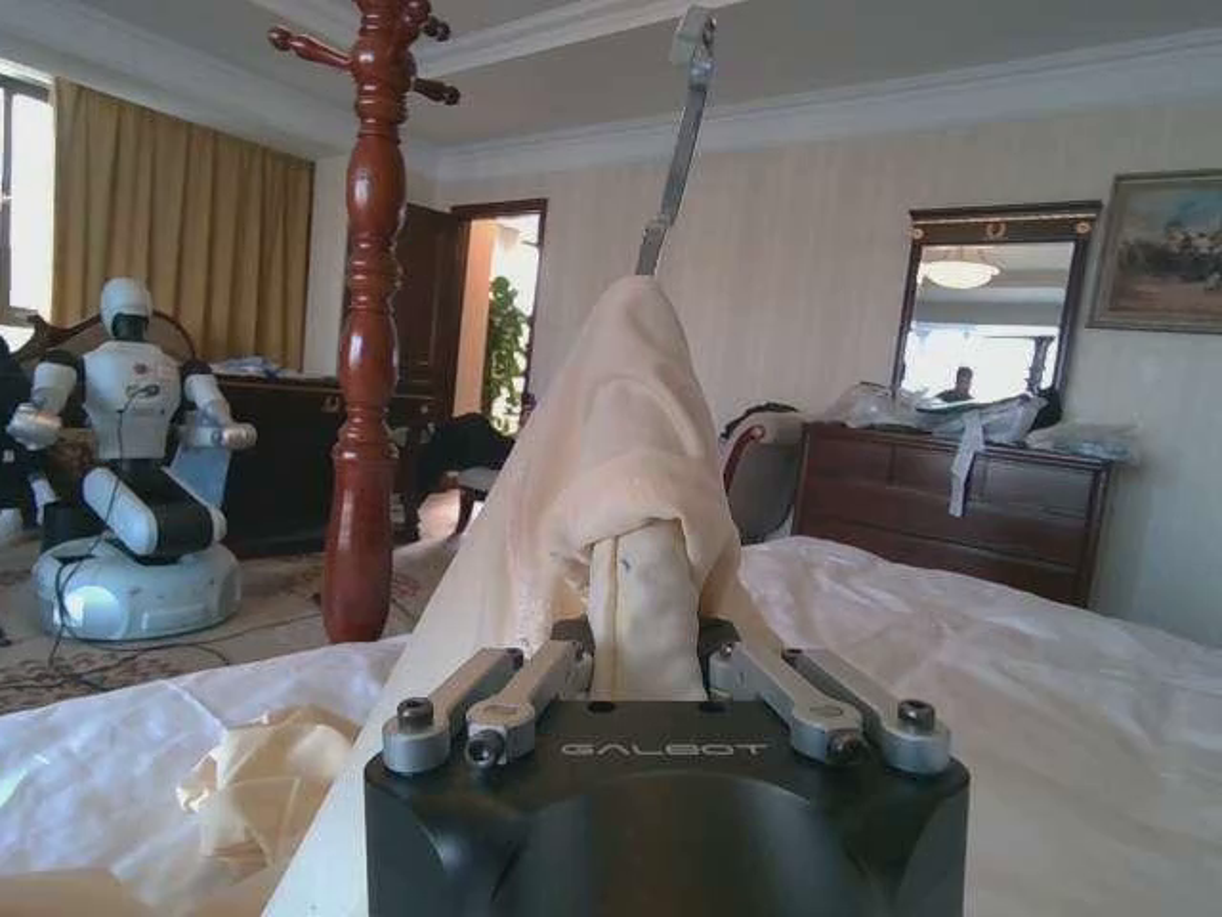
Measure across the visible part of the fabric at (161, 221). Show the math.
Physical size ~ 153.1 cm
Edge pixels: (57, 210), (307, 237)
Apparent size = sqrt((307 - 57)**2 + (237 - 210)**2) = 251 px
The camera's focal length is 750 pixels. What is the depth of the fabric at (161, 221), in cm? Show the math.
Depth = focal length * physical size / apparent size = 750 * 153.1 / 251 = 457.5 cm
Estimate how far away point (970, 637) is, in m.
1.188
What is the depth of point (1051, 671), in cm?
105.7
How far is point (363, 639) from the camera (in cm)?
106.7
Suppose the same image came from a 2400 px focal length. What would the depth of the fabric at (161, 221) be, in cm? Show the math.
Depth = focal length * physical size / apparent size = 2400 * 153.1 / 251 = 1463.9 cm
